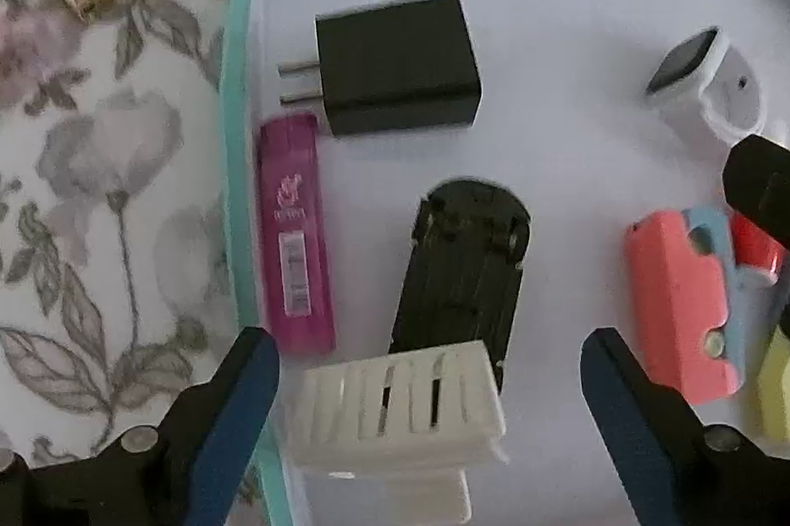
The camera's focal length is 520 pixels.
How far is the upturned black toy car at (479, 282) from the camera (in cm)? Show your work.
Physical span ≈ 3.4 cm
Edge pixels: (407, 268), (519, 290)
Span in pixels = √((519 - 407)² + (290 - 268)²) = 114 px
Distance from the camera = focal length × physical span / span in pixels = 520 × 3.4 / 114 = 15.5 cm
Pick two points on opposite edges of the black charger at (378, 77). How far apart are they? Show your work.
Physical span ≈ 4.3 cm
Edge pixels: (368, 8), (387, 132)
Span in pixels = √((387 - 368)² + (132 - 8)²) = 125 px
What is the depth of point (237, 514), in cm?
14.8
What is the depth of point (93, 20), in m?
0.191
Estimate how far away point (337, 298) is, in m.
0.170
